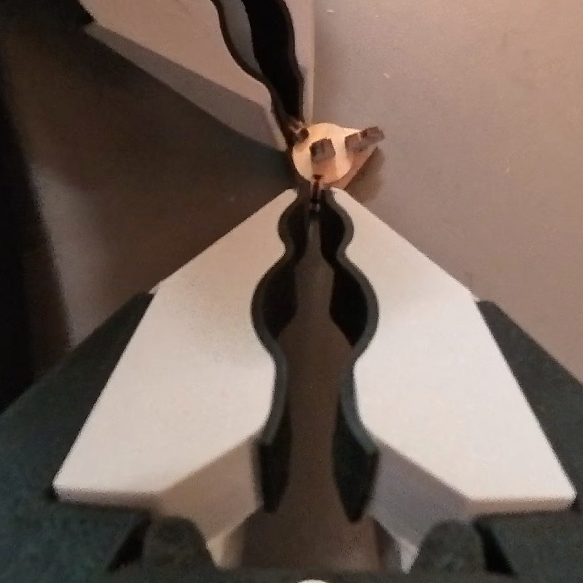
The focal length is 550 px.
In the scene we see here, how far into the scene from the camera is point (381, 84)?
159mm

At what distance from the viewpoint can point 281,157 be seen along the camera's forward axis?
6.56 inches

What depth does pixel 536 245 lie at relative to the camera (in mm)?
159

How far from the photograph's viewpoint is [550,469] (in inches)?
2.67
